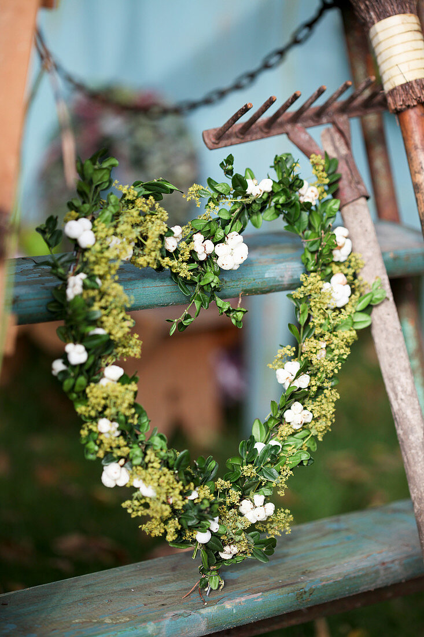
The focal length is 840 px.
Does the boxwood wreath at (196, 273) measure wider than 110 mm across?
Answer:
Yes.
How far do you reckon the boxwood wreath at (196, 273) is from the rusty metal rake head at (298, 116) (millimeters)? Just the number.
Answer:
190
